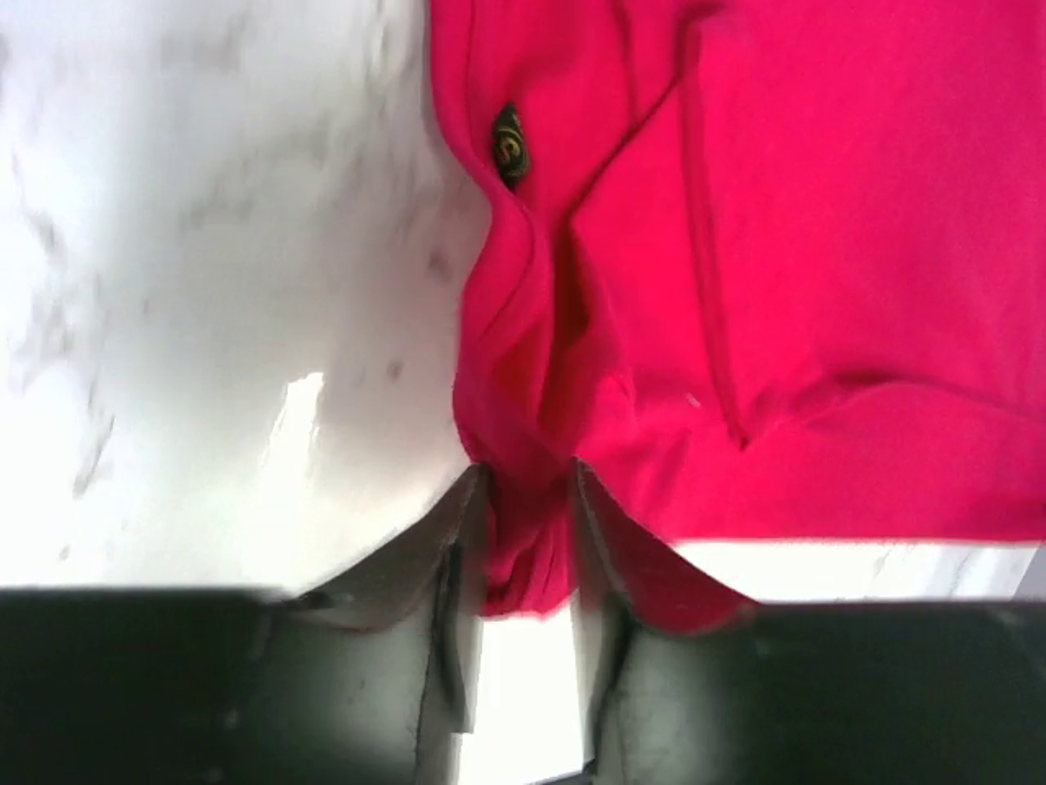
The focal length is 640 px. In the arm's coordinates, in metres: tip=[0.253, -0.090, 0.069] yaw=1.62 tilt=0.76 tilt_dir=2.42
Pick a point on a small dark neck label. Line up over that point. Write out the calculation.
Small dark neck label: pixel (510, 148)
Where the gripper would land: (525, 475)
Error right in the image: about 0.033 m, after correcting for the viewing angle (in raw pixels, the point is left of the landing spot)
Error up in the image: about 0.071 m
Image right, in the arm's axes = (cos(yaw), sin(yaw)) = (cos(1.62), sin(1.62)) = (-0.049, 0.999)
Image up, in the arm's axes = (-sin(yaw), cos(yaw)) = (-0.999, -0.049)
Move = error right * image right + error up * image up = 0.033 * (-0.049, 0.999) + 0.071 * (-0.999, -0.049) = (-0.073, 0.029) m
Goal = tip + move = (0.253, -0.090) + (-0.073, 0.029) = (0.180, -0.061) m
Distance to move = sqrt((-0.073)^2 + 0.029^2) = 0.079 m
Lined up already (within 0.02 m)? 0.079 >= 0.02, so no
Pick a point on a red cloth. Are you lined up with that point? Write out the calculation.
Red cloth: pixel (757, 287)
Where the gripper would land: (525, 475)
Error right in the image: about 0.155 m
Error up in the image: about 0.016 m
Image right, in the arm's axes = (cos(yaw), sin(yaw)) = (cos(1.62), sin(1.62)) = (-0.049, 0.999)
Image up, in the arm's axes = (-sin(yaw), cos(yaw)) = (-0.999, -0.049)
Move = error right * image right + error up * image up = 0.155 * (-0.049, 0.999) + 0.016 * (-0.999, -0.049) = (-0.024, 0.154) m
Goal = tip + move = (0.253, -0.090) + (-0.024, 0.154) = (0.229, 0.064) m
Distance to move = sqrt((-0.024)^2 + 0.154^2) = 0.156 m
Lined up (within 0.02 m)? 0.156 >= 0.02, so no
